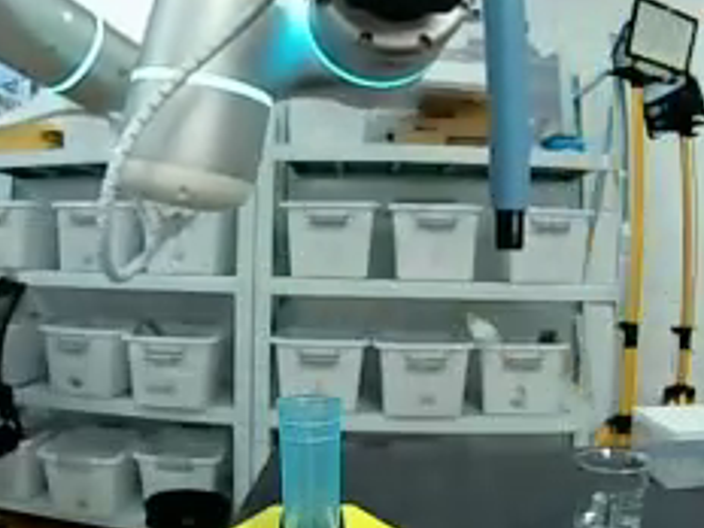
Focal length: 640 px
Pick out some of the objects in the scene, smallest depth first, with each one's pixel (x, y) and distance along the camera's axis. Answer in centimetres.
white storage bin: [517, 377]; 190.0 cm
white storage bin: [423, 377]; 190.3 cm
white storage bin: [553, 253]; 190.7 cm
white storage bin: [432, 241]; 194.3 cm
white storage bin: [174, 365]; 194.8 cm
white storage bin: [326, 238]; 196.5 cm
white storage bin: [308, 362]; 197.0 cm
white storage bin: [89, 471]; 197.7 cm
white storage bin: [86, 359]; 202.0 cm
white storage bin: [171, 459]; 203.9 cm
white storage bin: [77, 220]; 204.7 cm

